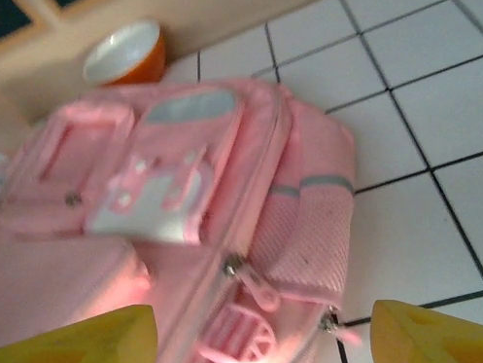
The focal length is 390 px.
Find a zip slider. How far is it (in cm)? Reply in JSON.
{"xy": [266, 296], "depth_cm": 23.7}
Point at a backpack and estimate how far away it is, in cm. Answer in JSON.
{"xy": [195, 201], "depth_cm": 29.0}
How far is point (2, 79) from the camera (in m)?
0.573
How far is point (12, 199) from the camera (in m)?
0.383
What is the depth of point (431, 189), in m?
0.290
